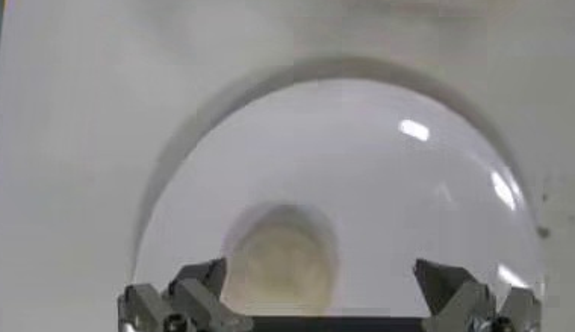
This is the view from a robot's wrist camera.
Euclidean distance the bun seen at x=282, y=263 to the plate seen at x=416, y=191 ... 12 cm
lens-to-plate seen at x=416, y=191 distance ... 40 cm
estimated depth of the bun seen at x=282, y=263 ... 38 cm
dist pixel x=362, y=40 to pixel x=73, y=206 ... 26 cm
viewer distance to pixel x=371, y=122 ... 38 cm
pixel x=382, y=246 z distance from camera ... 39 cm
range to pixel x=93, y=197 ... 37 cm
distance from pixel x=310, y=169 to pixel x=371, y=122 ... 6 cm
